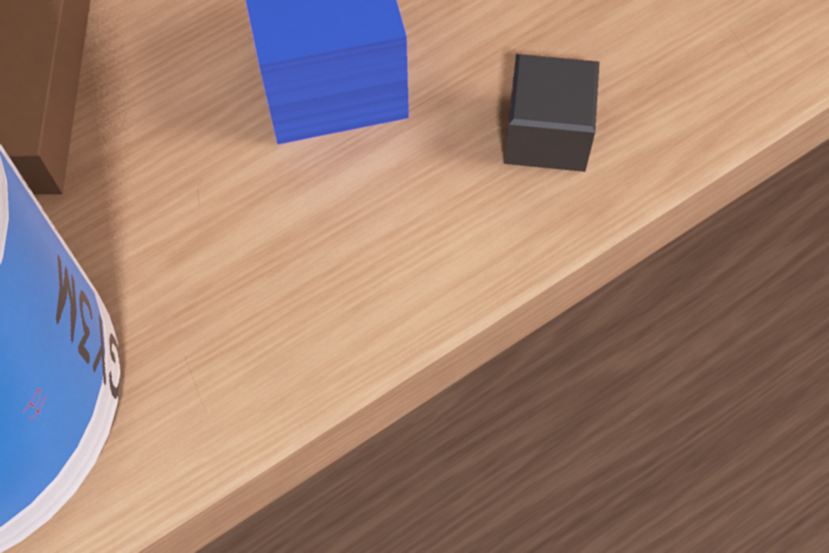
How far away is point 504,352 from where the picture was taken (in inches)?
48.69

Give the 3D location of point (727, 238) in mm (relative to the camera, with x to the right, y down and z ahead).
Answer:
(359, -43, 1292)

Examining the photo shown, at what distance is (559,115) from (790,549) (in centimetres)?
98.6

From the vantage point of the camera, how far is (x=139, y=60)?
0.310 meters

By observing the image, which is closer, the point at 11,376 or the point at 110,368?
the point at 11,376

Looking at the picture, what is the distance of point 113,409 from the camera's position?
0.260 meters

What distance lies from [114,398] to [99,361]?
0.015 meters

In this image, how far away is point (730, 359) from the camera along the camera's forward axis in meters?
1.230

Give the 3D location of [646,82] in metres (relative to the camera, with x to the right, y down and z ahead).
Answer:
(0.063, -0.052, 0.305)

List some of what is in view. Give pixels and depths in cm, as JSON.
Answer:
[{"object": "block", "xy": [330, 64], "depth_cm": 27.2}]

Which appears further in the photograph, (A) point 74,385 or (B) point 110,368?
(B) point 110,368

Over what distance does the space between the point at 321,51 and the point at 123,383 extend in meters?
0.092

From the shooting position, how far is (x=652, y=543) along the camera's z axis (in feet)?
3.766

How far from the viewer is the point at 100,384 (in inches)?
9.80

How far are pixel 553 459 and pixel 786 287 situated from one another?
33.5 centimetres

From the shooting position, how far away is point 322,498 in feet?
3.842

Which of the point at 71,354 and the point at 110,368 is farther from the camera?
the point at 110,368

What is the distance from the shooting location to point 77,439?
9.54 inches
